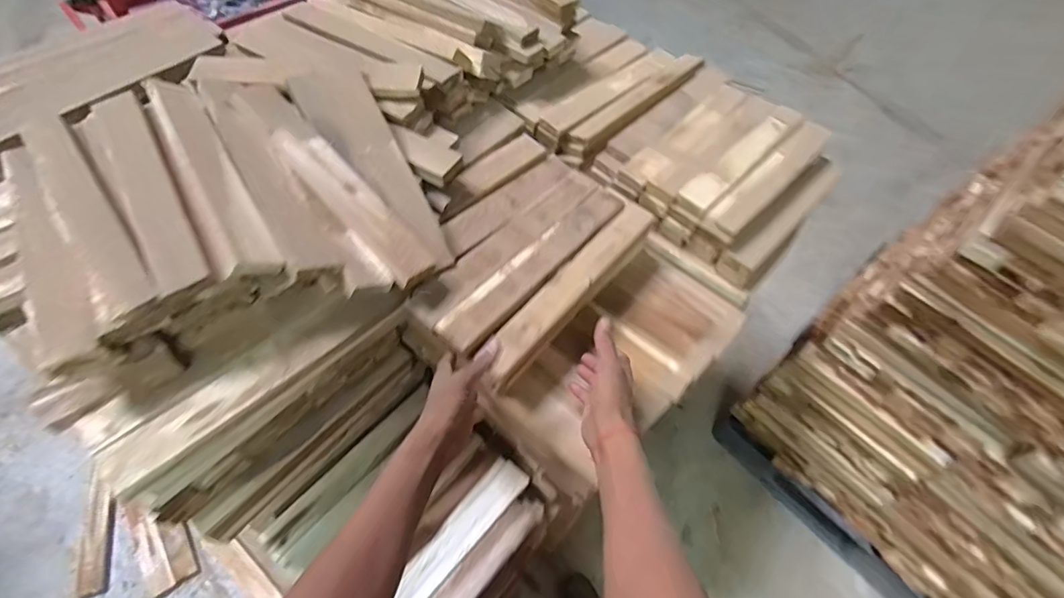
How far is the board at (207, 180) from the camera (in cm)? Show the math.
Opposite edges: (154, 79), (253, 276)
Physical size ≈ 28.0 cm
Apparent size = sqrt((253 - 154)^2 + (276 - 79)^2) = 220 px
Focal length ≈ 480 px
Depth = focal length * physical size / apparent size = 480 * 28.0 / 220 = 61.1 cm
